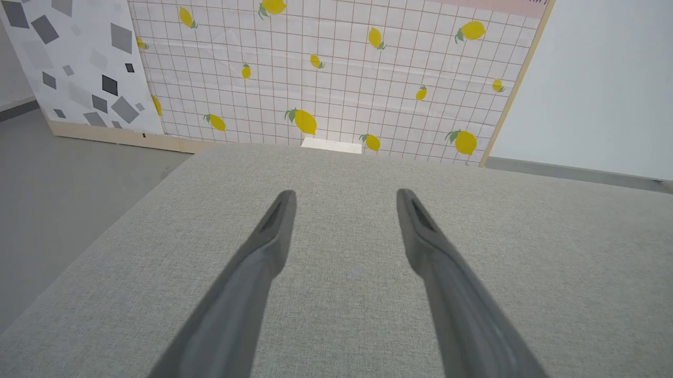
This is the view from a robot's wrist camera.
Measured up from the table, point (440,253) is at 15.1 cm.
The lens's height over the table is 20.8 cm.
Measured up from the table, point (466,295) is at 15.2 cm.
